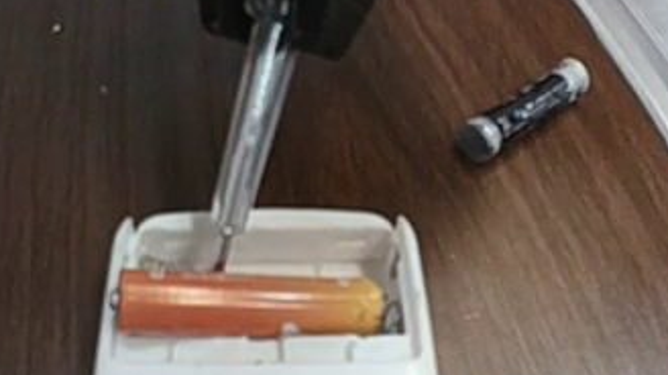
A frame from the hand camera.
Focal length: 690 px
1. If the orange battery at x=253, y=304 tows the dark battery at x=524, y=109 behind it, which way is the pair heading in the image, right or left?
left
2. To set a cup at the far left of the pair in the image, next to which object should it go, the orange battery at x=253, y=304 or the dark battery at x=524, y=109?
the orange battery
